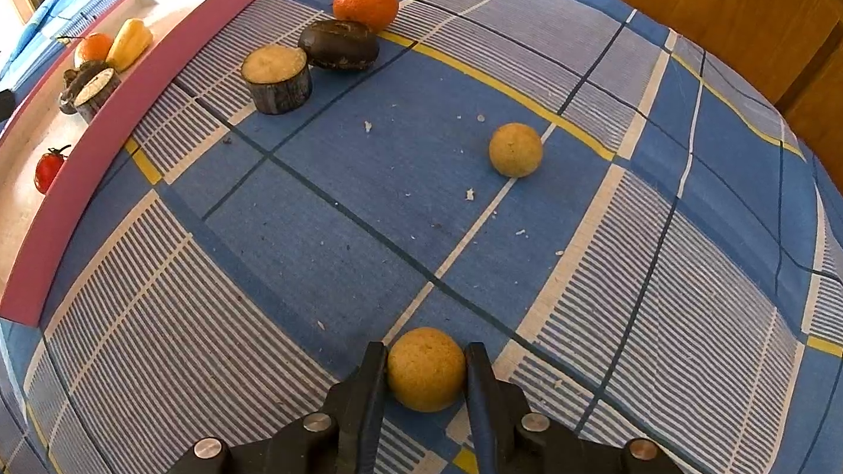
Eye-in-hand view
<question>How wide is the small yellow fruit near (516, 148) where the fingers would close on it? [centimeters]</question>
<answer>Close to 2.3 centimeters.</answer>
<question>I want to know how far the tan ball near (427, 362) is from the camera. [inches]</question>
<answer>4.2 inches from the camera.</answer>
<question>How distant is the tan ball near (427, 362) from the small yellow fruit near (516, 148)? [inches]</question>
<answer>Best guess: 3.7 inches.</answer>
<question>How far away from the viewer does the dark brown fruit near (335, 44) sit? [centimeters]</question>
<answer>It's 15.9 centimeters away.</answer>
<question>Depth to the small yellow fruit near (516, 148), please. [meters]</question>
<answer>It's roughly 0.145 meters from the lens.</answer>
